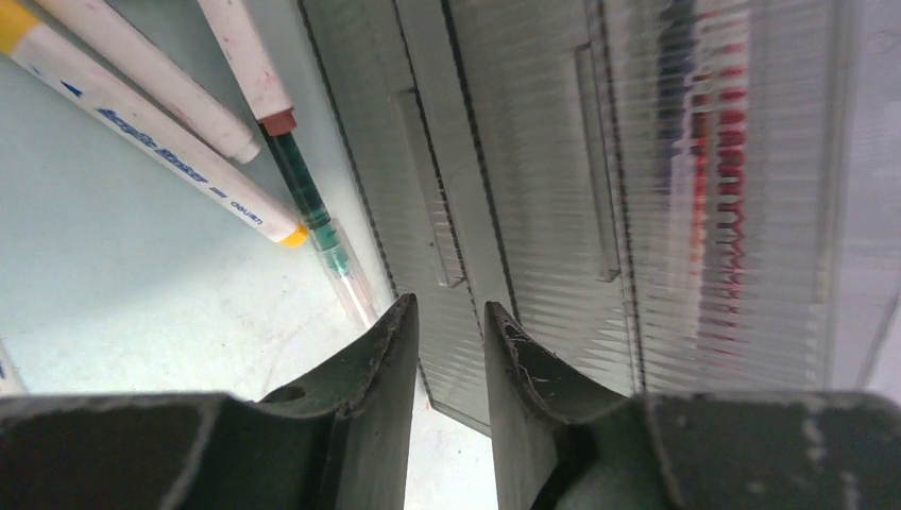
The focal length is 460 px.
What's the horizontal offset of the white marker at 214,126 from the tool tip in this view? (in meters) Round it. left by 0.07 metres
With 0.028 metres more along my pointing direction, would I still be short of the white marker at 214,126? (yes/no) yes
